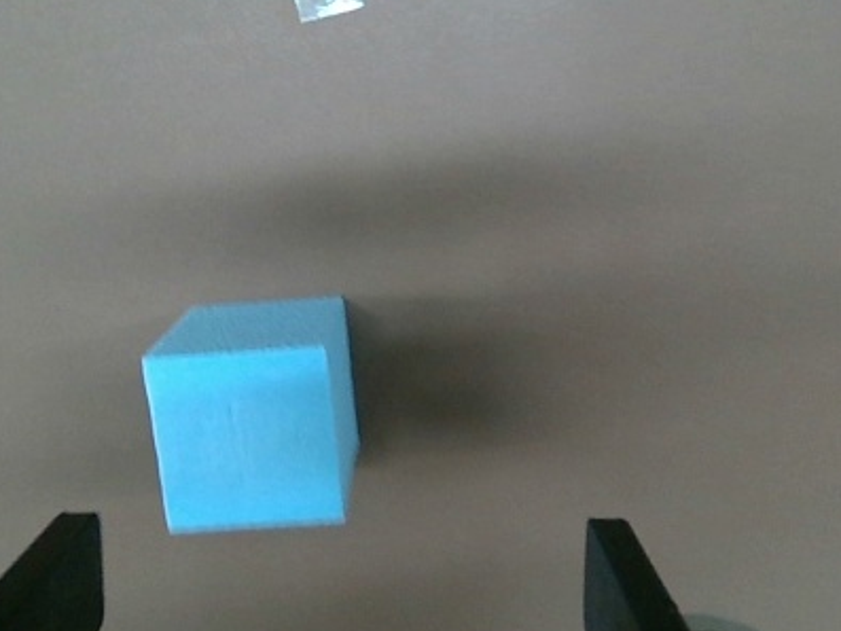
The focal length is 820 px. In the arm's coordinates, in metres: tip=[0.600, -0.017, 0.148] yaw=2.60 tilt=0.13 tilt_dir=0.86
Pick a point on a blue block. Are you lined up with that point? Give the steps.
Blue block: pixel (253, 411)
Spot straight below the gripper: (379, 302)
Offset right in the image ≈ -0.033 m
Offset up in the image ≈ -0.007 m
Image right, in the arm's axes = (cos(yaw), sin(yaw)) = (cos(2.60), sin(2.60)) = (-0.857, 0.516)
Image up, in the arm's axes = (-sin(yaw), cos(yaw)) = (-0.516, -0.857)
Move = offset right × image right + offset up × image up = -0.033 × (-0.857, 0.516) + (-0.007) × (-0.516, -0.857) = (0.032, -0.011) m
New position = tip + move = (0.600, -0.017) + (0.032, -0.011) = (0.632, -0.028) m
Distance to move = √(0.032² + (-0.011)²) = 0.034 m
Lined up (within 0.02 m)? 0.034 ≥ 0.02, so no
